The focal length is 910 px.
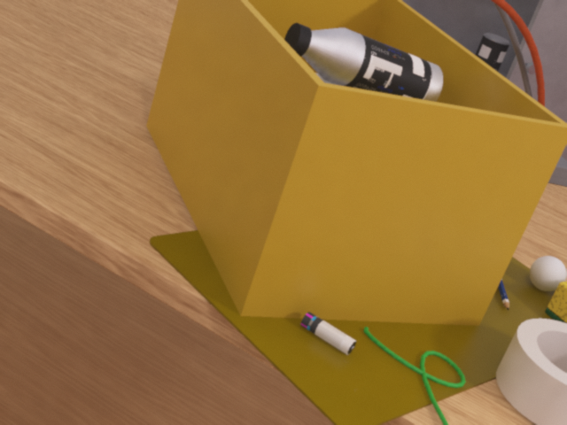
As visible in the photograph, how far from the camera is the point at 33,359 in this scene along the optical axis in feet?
5.875

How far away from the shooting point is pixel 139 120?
1.107 meters

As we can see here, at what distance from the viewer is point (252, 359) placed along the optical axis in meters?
2.008

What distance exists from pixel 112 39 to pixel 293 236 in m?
0.688

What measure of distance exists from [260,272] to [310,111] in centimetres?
15.2

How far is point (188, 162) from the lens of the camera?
3.112 ft

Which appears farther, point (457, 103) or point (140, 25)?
point (140, 25)

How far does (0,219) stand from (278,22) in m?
1.341

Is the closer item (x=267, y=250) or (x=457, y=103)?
(x=267, y=250)

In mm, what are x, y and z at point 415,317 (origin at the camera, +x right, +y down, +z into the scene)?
(127, 100, 870)

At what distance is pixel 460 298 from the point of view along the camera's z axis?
0.877 meters

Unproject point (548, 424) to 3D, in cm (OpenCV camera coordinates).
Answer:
(22.7, 18.2, 77.8)

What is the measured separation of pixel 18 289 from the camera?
197.4cm

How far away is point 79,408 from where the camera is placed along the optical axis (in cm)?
170.7

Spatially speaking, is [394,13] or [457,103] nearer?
[457,103]

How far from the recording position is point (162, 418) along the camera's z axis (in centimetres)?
175.3

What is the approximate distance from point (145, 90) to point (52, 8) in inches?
11.46
